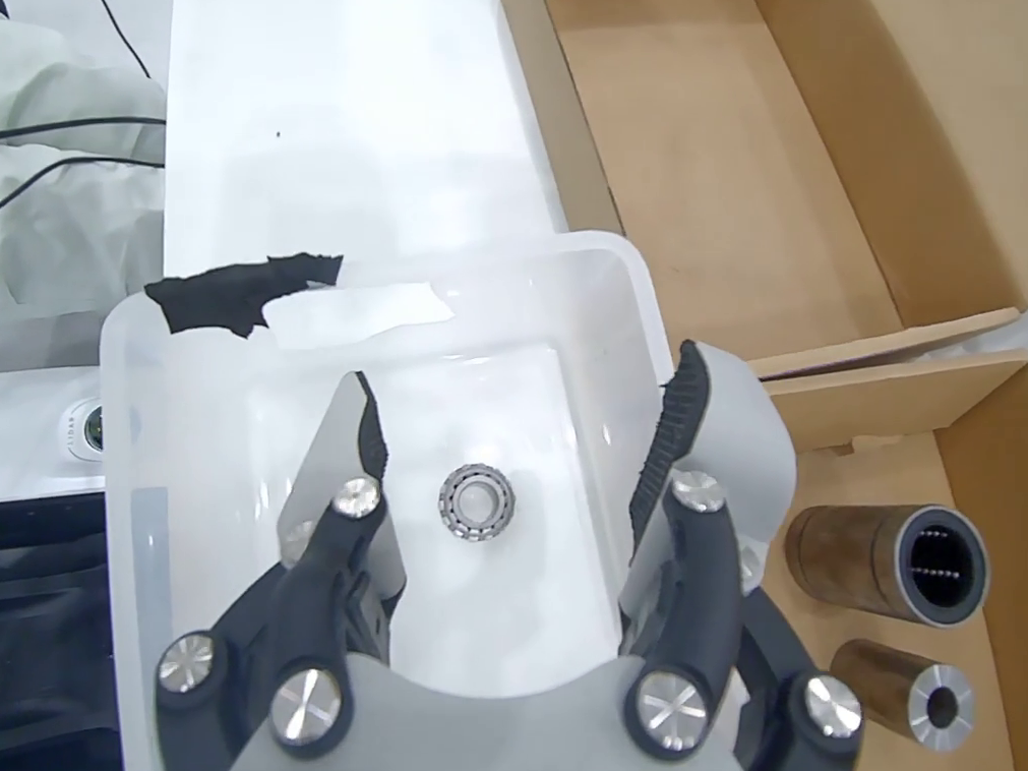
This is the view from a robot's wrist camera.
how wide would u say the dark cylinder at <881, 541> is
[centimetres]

4.7

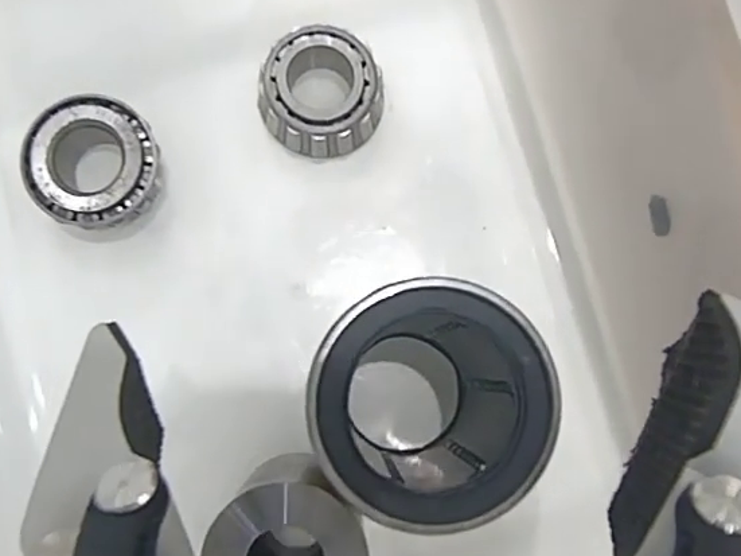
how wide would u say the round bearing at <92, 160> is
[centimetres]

3.7

